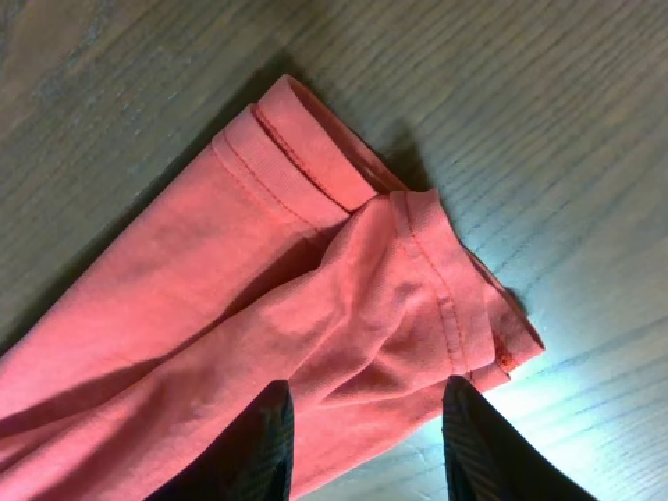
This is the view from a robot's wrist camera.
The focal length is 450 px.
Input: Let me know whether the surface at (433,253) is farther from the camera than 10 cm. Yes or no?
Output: yes
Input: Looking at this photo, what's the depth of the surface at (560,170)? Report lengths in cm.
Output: 16.5
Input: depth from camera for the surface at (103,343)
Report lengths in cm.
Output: 19.7
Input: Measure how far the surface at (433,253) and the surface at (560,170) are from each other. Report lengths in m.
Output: 0.058
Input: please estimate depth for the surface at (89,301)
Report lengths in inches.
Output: 7.4
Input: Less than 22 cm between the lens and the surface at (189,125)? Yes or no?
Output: yes
